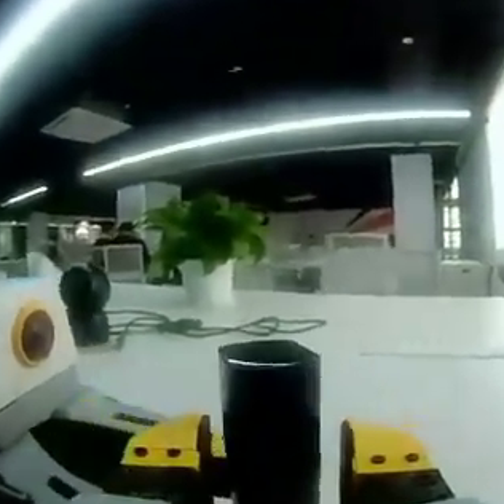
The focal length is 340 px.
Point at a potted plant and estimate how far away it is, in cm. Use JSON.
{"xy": [206, 232], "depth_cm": 83.4}
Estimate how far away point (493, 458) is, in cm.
18.0
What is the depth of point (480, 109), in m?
3.35
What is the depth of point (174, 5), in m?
1.89
